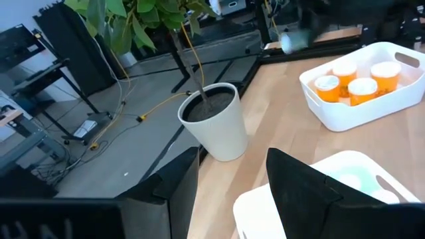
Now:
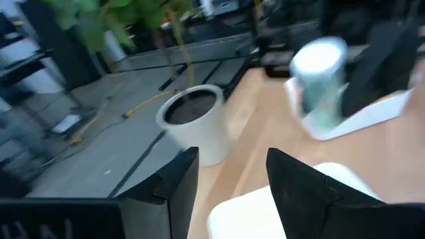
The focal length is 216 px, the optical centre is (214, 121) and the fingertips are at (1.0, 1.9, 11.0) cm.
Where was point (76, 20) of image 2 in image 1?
[104, 27]
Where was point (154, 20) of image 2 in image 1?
[174, 22]
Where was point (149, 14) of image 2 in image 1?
[168, 17]
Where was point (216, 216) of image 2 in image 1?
[238, 207]
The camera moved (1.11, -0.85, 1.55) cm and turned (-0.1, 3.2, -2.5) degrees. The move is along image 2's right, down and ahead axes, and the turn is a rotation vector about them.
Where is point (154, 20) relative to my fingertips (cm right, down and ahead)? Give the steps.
Same point in image 1: (174, 22)
Lens distortion: small
Corrected for the turn = (174, 22) rotated by (0.1, -3.2, 2.5) degrees = (166, 18)
Parallax in x = 166 - 154 = 12 px
Pixels from centre = 166 - 214 = -48 px
Depth = (focal length × move right - pixels from centre × move ahead) / parallax = (216 × 1.11 - (-48) × 1.55) / 12 = (239.76 - (-74.4)) / 12 = 314.16 / 12 = 26.2 cm
Right of the camera ≈ -7.4 cm
Down from the camera ≈ -12.4 cm
From the fingertips = (right, down, depth) - fingertips = (-7.4, -12.4, 26.2) - (1.0, 1.9, 11.0) = (-8.4, -14.3, 15.2) cm
Would the fingertips close on that exact spot? no
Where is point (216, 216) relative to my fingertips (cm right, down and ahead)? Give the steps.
Same point in image 1: (238, 207)
Lens distortion: small
Corrected for the turn = (238, 207) rotated by (0.1, -3.2, 2.5) degrees = (222, 207)
Parallax in y = 207 - 216 = -9 px, too small to triangulate
Depth by eye ≈ 29.9 cm
Right of the camera ≈ 0.3 cm
Down from the camera ≈ 13.3 cm
From the fingertips = (right, down, depth) - fingertips = (0.3, 13.3, 29.9) - (1.0, 1.9, 11.0) = (-0.7, 11.4, 18.9) cm
Would the fingertips close on that exact spot? no
